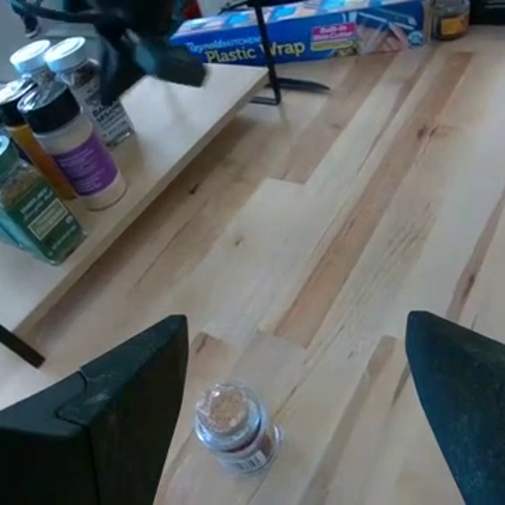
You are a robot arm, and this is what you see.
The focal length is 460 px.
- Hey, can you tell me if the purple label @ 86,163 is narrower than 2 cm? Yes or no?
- no
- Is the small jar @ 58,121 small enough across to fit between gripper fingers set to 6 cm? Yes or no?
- yes
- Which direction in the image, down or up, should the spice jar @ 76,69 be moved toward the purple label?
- down
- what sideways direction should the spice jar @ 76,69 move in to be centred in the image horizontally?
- right
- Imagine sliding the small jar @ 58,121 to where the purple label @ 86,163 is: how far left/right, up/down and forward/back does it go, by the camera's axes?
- 1.3 cm right, 2.9 cm down and 3.0 cm forward
